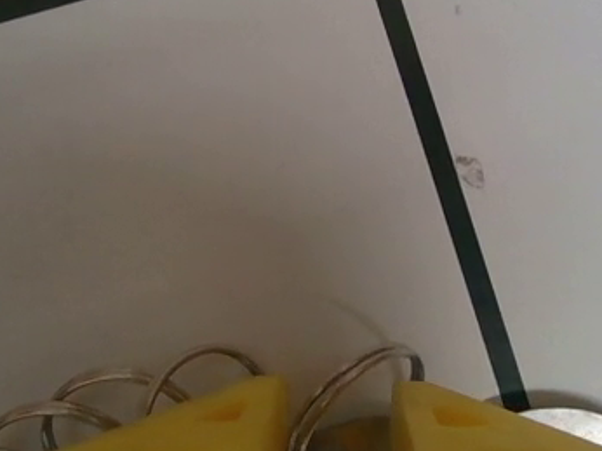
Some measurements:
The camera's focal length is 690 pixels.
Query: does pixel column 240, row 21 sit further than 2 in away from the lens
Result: yes
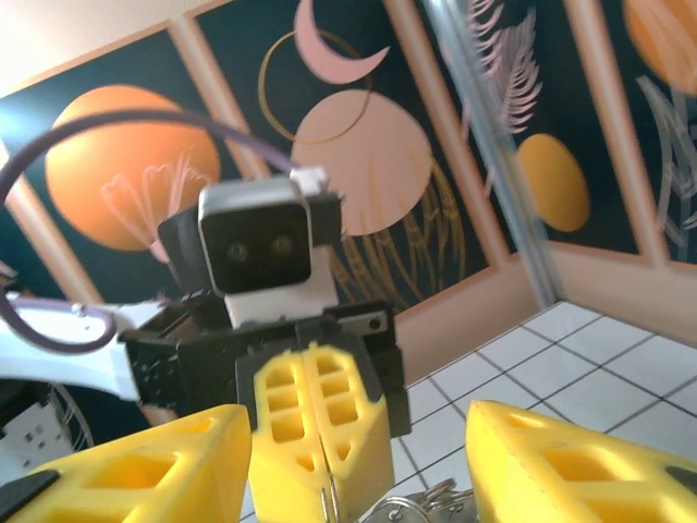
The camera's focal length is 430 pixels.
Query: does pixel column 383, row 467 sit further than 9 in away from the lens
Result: no
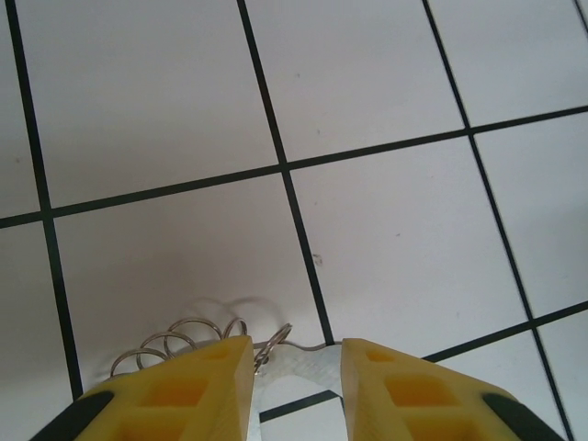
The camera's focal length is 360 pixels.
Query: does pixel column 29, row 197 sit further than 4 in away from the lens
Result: yes
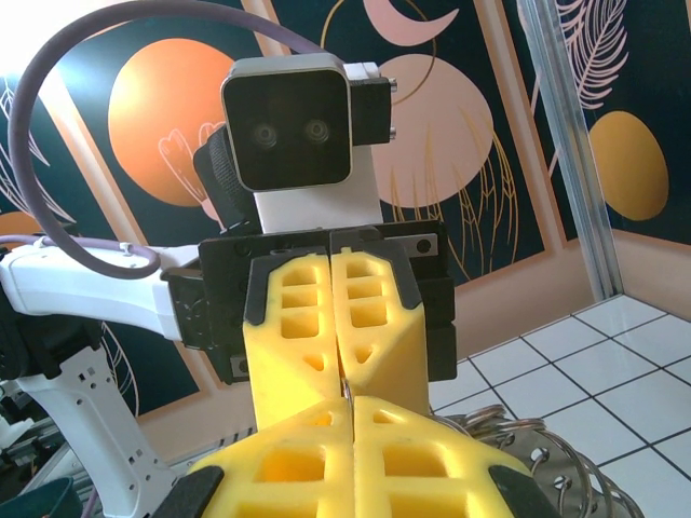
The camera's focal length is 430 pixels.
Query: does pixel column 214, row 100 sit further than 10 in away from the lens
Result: yes
